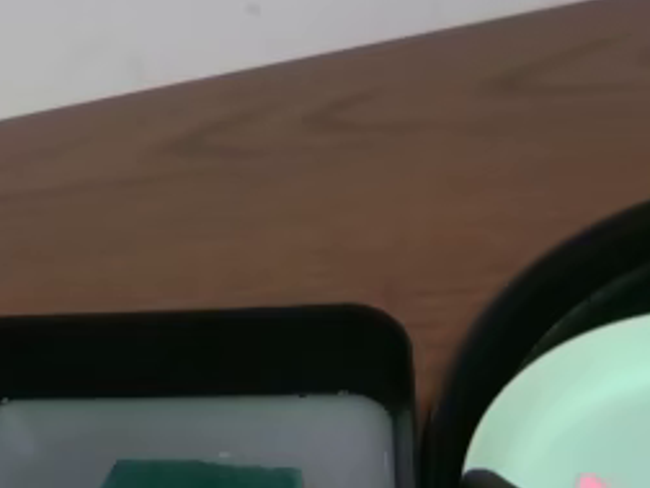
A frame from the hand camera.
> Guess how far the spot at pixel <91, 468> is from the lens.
About 31.0 centimetres.
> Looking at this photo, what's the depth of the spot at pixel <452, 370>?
About 31.8 centimetres.
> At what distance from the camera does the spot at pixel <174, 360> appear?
About 32.8 centimetres.
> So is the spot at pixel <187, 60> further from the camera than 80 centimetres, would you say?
No.
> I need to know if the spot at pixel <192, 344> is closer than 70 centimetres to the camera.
Yes.
